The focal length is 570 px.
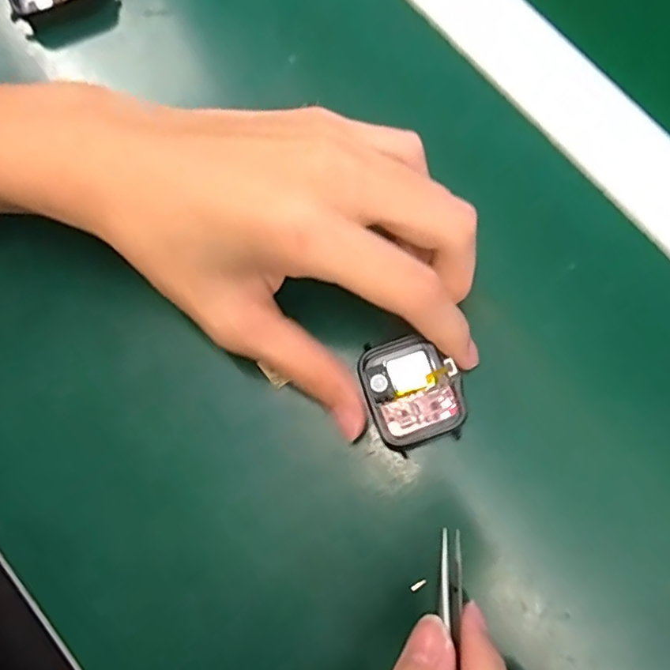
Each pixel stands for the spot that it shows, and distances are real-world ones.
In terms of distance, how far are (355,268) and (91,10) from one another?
21.4 cm

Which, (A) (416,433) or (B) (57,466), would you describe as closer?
(A) (416,433)

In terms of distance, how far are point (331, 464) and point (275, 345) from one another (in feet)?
0.182

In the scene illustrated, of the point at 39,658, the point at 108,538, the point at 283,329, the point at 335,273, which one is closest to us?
the point at 335,273

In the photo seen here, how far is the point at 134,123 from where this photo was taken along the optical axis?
0.220 metres

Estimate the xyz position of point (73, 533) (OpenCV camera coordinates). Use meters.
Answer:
(-0.113, 0.088, 0.255)

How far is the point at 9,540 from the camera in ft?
0.869

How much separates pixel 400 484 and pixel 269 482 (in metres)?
0.055

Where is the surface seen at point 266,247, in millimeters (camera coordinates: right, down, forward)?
(-21, -28, 194)

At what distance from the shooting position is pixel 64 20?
311 mm

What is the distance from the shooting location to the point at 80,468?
0.851 feet

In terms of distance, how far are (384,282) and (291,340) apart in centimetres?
4.7

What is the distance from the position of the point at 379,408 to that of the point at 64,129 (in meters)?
0.152

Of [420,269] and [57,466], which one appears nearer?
[420,269]

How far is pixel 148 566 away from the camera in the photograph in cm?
23.9

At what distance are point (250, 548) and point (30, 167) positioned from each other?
0.536 feet

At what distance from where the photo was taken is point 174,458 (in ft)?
0.815

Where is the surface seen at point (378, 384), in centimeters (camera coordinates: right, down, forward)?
(1.8, 2.1, 23.1)

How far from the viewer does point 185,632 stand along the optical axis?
228 millimetres

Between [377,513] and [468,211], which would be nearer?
[468,211]

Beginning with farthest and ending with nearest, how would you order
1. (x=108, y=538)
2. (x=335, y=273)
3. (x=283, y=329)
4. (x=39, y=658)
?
(x=39, y=658)
(x=108, y=538)
(x=283, y=329)
(x=335, y=273)

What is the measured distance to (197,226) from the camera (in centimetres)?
20.3

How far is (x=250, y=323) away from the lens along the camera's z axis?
8.67 inches
